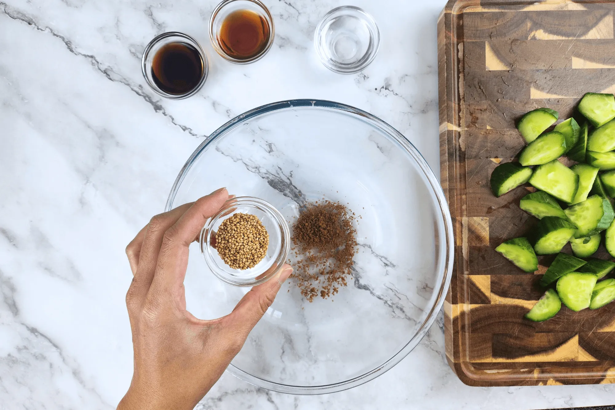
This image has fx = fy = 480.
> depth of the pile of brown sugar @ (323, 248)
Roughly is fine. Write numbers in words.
forty-two centimetres
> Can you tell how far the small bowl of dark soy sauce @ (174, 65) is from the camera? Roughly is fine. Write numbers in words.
forty-five centimetres
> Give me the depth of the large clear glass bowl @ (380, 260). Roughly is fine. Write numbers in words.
forty-three centimetres
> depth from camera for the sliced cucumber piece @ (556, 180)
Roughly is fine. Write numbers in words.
forty-two centimetres
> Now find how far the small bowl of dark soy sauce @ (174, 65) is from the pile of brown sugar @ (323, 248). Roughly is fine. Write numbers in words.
twenty-two centimetres
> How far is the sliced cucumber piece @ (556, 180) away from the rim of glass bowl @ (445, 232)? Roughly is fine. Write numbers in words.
eleven centimetres
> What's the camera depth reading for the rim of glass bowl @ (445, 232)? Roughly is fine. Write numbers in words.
forty-one centimetres
